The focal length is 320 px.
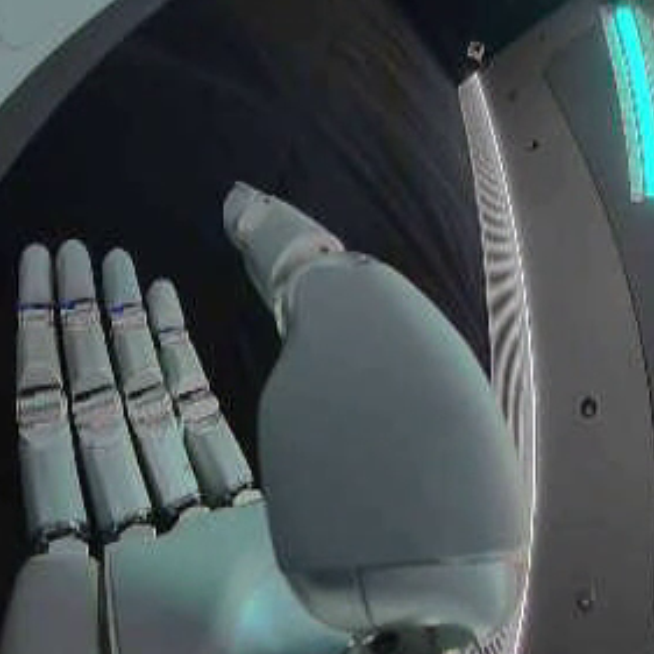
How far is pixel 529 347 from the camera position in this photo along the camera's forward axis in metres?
1.628

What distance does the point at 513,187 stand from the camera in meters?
1.968

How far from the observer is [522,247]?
5.950 ft

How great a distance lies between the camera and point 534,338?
1617 mm

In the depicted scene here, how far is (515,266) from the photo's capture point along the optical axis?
1.837 metres

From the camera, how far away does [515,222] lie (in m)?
1.895

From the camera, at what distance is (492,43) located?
2202mm

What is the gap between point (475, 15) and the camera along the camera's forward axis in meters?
2.030

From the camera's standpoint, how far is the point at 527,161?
74.71 inches
